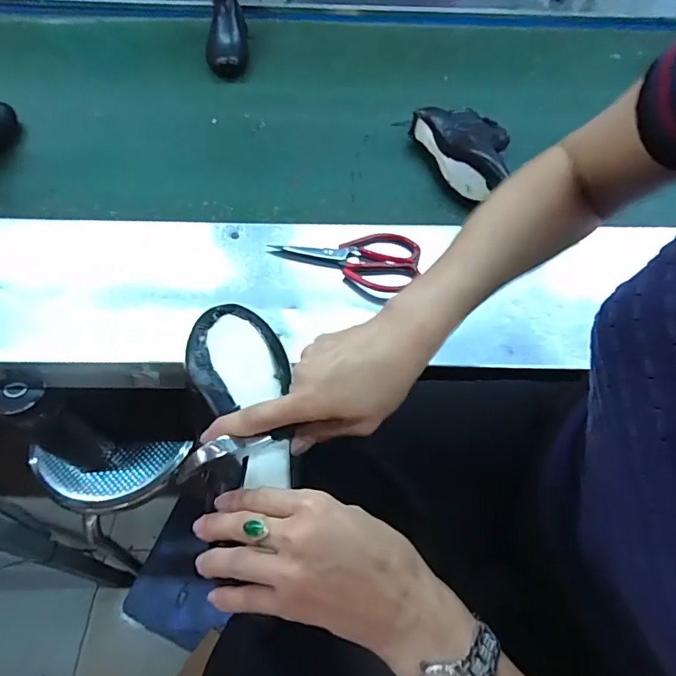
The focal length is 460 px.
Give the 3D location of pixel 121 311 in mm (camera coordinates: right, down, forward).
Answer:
(-267, -37, 557)

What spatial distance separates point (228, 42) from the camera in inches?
34.73

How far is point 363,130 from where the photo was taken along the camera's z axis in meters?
0.81

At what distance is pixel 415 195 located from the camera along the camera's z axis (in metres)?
0.73

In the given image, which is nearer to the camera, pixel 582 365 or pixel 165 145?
pixel 582 365

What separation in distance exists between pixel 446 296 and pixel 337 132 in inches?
24.56

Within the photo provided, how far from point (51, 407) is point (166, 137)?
504 mm

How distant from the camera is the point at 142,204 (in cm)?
70.5

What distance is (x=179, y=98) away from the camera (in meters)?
0.85

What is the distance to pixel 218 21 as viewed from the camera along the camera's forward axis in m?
0.88

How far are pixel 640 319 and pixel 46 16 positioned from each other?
4.601 feet

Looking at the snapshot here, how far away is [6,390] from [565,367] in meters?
0.66

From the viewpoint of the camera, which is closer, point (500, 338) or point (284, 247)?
point (500, 338)

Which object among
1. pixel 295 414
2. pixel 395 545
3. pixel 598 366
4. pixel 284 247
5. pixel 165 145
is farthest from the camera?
pixel 165 145

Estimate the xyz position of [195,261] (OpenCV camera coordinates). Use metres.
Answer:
(-0.194, -0.107, 0.608)

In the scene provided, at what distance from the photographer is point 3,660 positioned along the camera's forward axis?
3.275 ft

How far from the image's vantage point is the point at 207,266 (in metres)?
0.61

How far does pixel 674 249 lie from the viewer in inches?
8.41

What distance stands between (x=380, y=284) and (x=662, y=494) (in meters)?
0.41

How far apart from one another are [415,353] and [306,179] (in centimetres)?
53.1

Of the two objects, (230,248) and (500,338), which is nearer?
(500,338)

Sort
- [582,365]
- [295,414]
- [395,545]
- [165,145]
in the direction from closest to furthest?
[395,545] → [295,414] → [582,365] → [165,145]

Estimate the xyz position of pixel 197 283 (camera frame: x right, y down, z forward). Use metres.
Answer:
(-0.186, -0.077, 0.596)
